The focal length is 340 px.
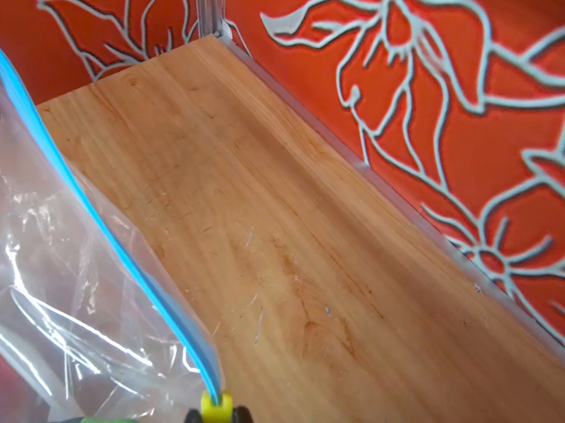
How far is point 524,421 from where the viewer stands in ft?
0.979

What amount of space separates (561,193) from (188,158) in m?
0.342

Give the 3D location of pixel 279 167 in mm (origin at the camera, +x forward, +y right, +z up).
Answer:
(413, -7, 48)

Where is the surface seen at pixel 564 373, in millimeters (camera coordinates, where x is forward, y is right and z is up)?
(325, 225, -126)

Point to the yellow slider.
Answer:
(216, 422)

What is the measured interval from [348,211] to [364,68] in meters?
0.146

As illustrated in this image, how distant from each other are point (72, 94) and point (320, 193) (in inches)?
14.33

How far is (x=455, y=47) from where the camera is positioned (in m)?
0.325

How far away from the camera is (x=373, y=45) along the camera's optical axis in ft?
1.255

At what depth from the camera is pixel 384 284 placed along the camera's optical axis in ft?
1.140

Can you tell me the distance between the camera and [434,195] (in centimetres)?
39.9

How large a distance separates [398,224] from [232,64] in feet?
1.033

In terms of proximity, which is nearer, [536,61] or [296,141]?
[536,61]

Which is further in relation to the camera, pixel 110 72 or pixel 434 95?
pixel 110 72

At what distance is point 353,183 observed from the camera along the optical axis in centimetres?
41.2

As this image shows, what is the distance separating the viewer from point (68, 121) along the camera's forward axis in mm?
418

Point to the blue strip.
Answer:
(78,190)

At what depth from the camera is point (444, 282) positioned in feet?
1.175

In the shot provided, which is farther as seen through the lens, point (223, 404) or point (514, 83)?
point (514, 83)
